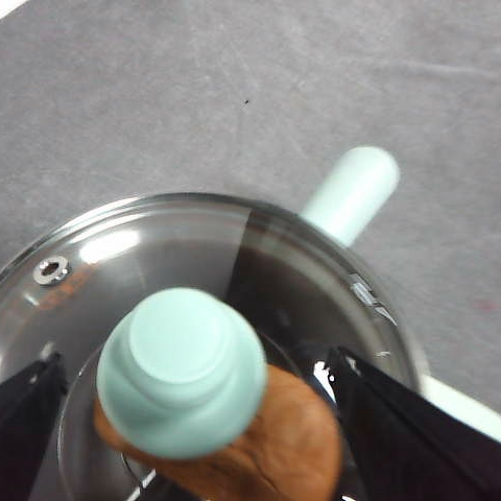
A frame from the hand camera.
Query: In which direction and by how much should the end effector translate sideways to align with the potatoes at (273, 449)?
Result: 0.9in right
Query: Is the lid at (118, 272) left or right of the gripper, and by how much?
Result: 1.3in left
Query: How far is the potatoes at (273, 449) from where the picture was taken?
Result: ~5.7in
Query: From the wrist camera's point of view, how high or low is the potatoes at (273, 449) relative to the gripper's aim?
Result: 1.4in down
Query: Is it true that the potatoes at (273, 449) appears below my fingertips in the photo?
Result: yes
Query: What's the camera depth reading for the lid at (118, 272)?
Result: ~7.4in
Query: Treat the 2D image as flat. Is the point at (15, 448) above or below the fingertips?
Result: below
